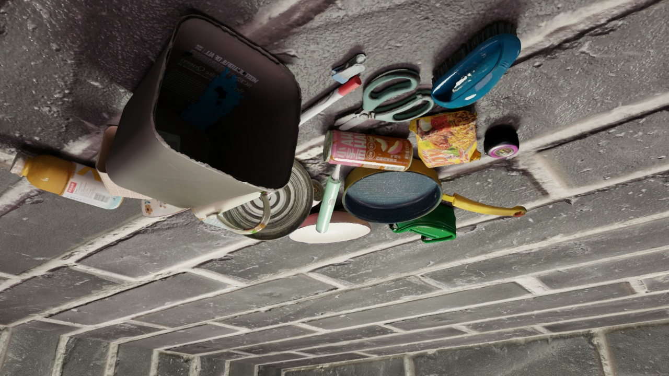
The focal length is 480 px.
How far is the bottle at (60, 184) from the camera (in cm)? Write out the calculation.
Edges: (12, 164), (123, 198)
True size ≈ 21.5 cm
Size in pixels = sqrt((123 - 12)^2 + (198 - 164)^2) = 116 px
Depth = focal length * true size / size in pixels = 480 * 21.5 / 116 = 89.0 cm
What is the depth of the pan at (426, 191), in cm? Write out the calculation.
Edges: (355, 217), (521, 206)
True size ≈ 33.0 cm
Size in pixels = sqrt((521 - 355)^2 + (217 - 206)^2) = 166 px
Depth = focal length * true size / size in pixels = 480 * 33.0 / 166 = 95.4 cm
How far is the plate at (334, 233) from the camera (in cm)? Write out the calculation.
Edges: (288, 235), (370, 227)
True size ≈ 18.9 cm
Size in pixels = sqrt((370 - 288)^2 + (235 - 227)^2) = 82 px
Depth = focal length * true size / size in pixels = 480 * 18.9 / 82 = 110.6 cm
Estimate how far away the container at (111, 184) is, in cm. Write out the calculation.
Edges: (109, 126), (144, 199)
True size ≈ 14.2 cm
Size in pixels = sqrt((144 - 109)^2 + (199 - 126)^2) = 81 px
Depth = focal length * true size / size in pixels = 480 * 14.2 / 81 = 84.1 cm
